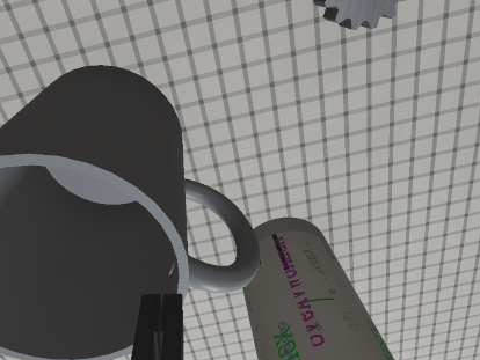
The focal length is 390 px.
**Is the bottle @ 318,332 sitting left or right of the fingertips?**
Right.

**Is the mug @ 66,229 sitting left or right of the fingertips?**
Left.

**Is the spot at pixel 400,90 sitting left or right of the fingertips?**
Right.

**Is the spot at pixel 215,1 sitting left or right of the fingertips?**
Right.

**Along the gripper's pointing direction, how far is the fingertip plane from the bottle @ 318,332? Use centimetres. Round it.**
3 cm.

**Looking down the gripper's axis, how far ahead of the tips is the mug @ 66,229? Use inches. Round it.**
3 in.

